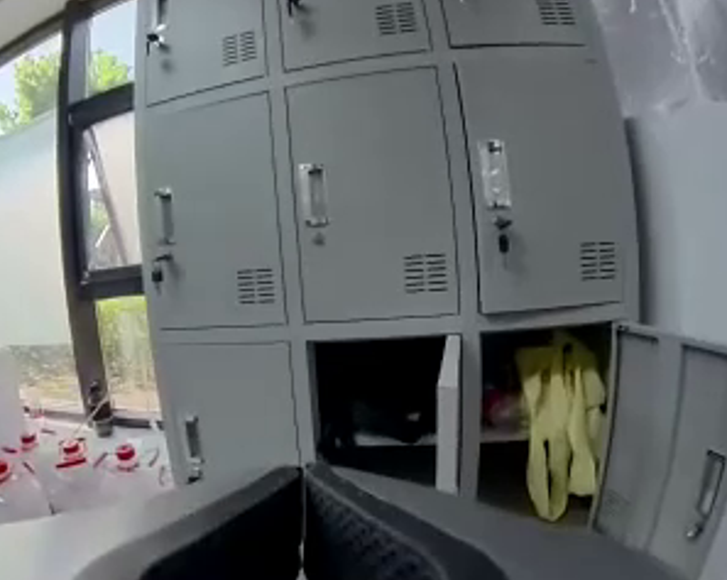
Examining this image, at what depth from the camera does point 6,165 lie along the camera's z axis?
1.344 metres

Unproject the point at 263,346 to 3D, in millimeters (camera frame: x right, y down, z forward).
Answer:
(-175, 101, 632)

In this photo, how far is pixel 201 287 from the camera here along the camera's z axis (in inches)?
24.76

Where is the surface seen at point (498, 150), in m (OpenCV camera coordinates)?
(0.218, -0.220, 0.564)

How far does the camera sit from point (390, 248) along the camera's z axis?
1.980 feet

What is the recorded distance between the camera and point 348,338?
0.623 meters

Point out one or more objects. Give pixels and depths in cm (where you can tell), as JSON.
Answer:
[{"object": "window", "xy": [23, 243]}, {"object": "yellow cloth", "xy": [566, 405], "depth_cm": 66.3}]

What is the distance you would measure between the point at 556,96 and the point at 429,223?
31.2cm

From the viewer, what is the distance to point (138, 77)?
0.595 meters

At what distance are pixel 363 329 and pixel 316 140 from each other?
32.7cm

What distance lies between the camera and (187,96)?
1.954ft

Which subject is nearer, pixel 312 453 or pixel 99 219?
pixel 312 453

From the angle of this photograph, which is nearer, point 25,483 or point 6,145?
point 25,483

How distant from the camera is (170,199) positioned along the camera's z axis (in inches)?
24.27

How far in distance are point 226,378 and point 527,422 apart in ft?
1.881

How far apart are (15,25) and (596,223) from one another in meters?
2.555

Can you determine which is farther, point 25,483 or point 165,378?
point 25,483

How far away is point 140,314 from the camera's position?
1.390 metres
